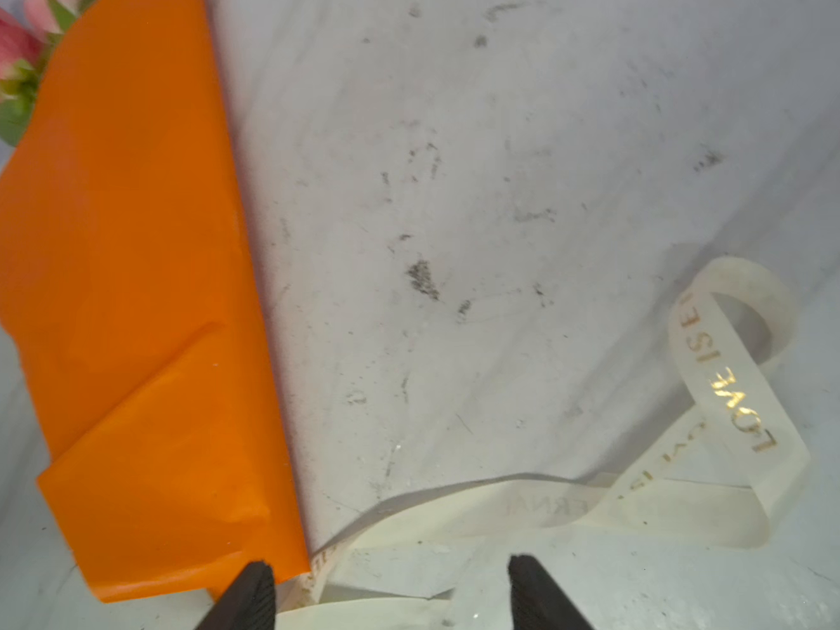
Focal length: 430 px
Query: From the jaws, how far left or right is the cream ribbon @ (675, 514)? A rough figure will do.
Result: right 14 cm
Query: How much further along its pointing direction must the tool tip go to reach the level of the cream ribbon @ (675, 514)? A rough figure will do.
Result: 8 cm
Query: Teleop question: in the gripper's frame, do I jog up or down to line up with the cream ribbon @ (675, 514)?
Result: down
